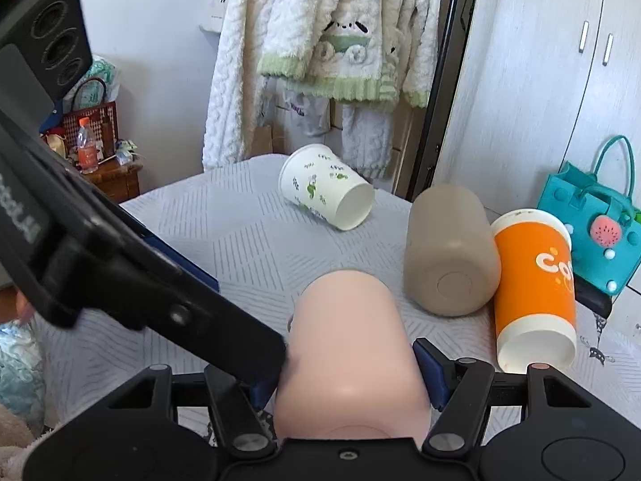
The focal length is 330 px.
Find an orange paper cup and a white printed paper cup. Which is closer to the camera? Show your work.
Orange paper cup: pixel (535, 311), depth ≈ 19.4 cm
White printed paper cup: pixel (314, 180), depth ≈ 30.5 cm
Depths: 19.4 < 30.5
Closer to the camera: orange paper cup
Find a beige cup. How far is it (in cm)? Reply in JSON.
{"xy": [451, 269], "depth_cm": 22.4}
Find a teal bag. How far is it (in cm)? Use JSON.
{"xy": [612, 235], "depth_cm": 53.6}
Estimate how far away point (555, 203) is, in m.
0.623
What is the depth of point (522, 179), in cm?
80.8
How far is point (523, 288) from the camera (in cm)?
21.3
